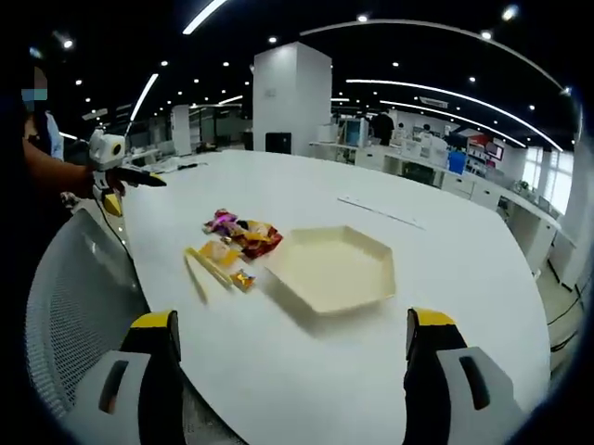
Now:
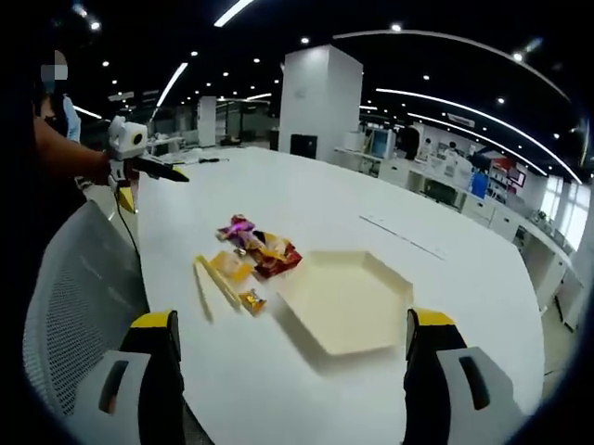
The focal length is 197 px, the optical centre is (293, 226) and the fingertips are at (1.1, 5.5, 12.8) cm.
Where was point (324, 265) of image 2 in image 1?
[306, 241]
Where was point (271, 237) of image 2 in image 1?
[253, 223]
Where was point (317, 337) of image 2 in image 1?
[305, 298]
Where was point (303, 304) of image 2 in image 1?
[291, 275]
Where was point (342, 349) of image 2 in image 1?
[330, 306]
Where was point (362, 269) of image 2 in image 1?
[342, 241]
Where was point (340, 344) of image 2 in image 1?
[327, 302]
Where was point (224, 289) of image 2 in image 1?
[215, 273]
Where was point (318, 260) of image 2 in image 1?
[300, 237]
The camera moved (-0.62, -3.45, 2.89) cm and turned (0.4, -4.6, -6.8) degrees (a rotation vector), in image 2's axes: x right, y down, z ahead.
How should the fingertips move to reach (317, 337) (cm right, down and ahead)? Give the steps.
In image 1: (305, 298)
Lens distortion: too large to triangulate
Depth by eye ≈ 20.0 cm
Right of the camera ≈ 2.8 cm
Down from the camera ≈ 13.0 cm
Offset = (right, down, depth) − fingertips = (2.8, 13.0, 20.0) − (1.1, 5.5, 12.8) = (1.7, 7.5, 7.2) cm
Between the fingers? no
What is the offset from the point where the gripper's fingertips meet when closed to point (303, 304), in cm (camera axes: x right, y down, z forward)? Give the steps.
In image 1: (291, 275)
Lens distortion: too large to triangulate
Depth by eye ≈ 27.2 cm
Right of the camera ≈ 1.5 cm
Down from the camera ≈ 11.5 cm
Offset = (right, down, depth) − fingertips = (1.5, 11.5, 27.2) − (1.1, 5.5, 12.8) = (0.4, 6.0, 14.4) cm
Between the fingers? no
